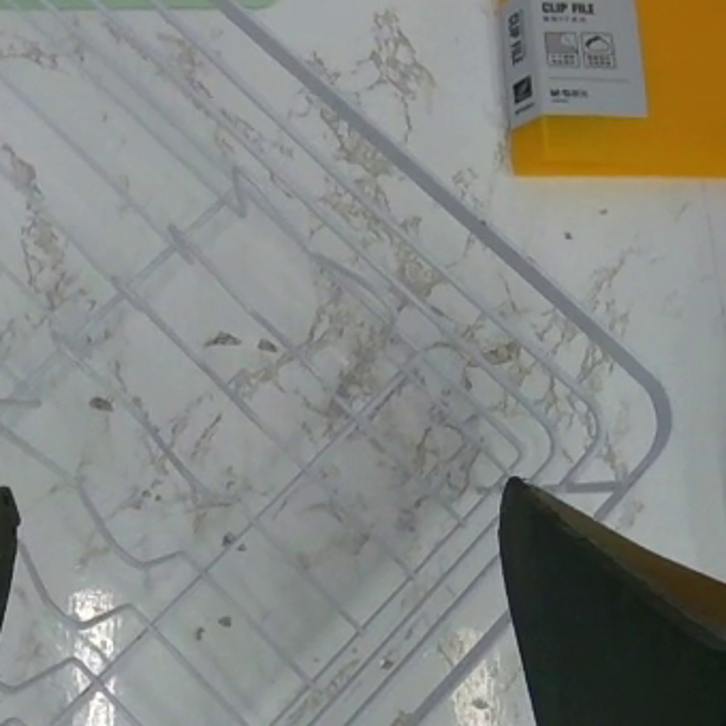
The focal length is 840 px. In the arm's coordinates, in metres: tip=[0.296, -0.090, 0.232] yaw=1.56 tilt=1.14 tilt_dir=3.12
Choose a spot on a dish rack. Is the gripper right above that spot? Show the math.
Dish rack: pixel (97, 261)
Going straight down, the gripper lands at: (240, 578)
Error right in the image: about -0.067 m
Error up in the image: about 0.141 m
Image right, in the arm's axes = (cos(yaw), sin(yaw)) = (cos(1.56), sin(1.56)) = (0.011, 1.000)
Image up, in the arm's axes = (-sin(yaw), cos(yaw)) = (-1.000, 0.011)
Move = error right * image right + error up * image up = -0.067 * (0.011, 1.000) + 0.141 * (-1.000, 0.011) = (-0.142, -0.065) m
Goal = tip + move = (0.296, -0.090) + (-0.142, -0.065) = (0.154, -0.155) m
Length of the move = sqrt((-0.142)^2 + (-0.065)^2) = 0.156 m
Lined up (within 0.02 m)? 0.156 >= 0.02, so no
